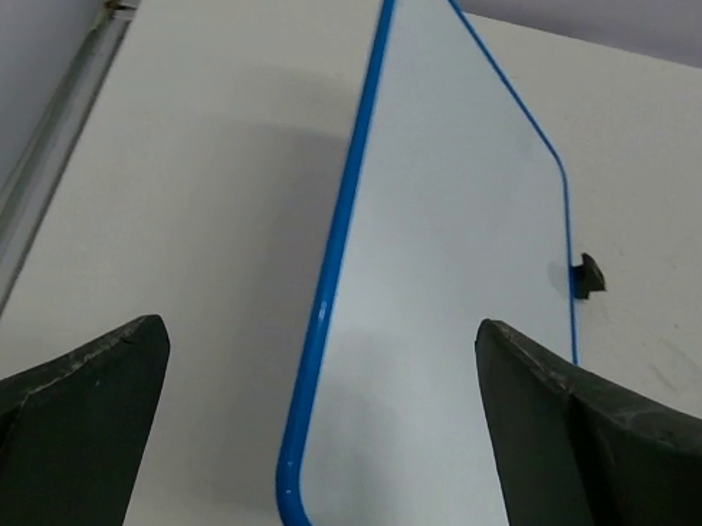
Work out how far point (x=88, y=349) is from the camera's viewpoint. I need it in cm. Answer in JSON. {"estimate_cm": 11.6}
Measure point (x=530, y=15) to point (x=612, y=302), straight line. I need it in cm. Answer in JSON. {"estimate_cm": 32.0}
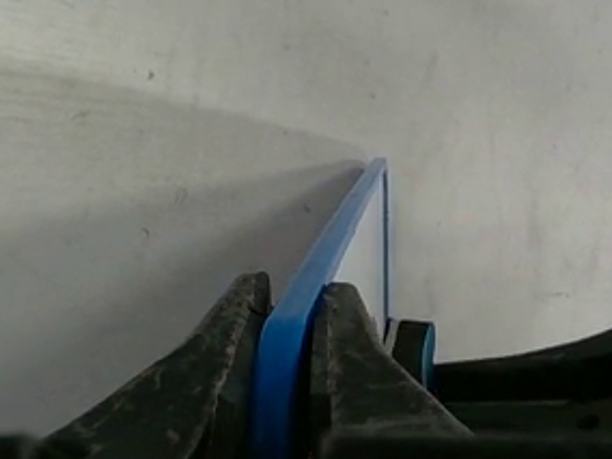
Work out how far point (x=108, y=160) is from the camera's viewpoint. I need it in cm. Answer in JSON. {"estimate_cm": 28.9}
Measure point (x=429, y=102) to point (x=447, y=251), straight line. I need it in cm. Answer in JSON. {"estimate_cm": 7.9}
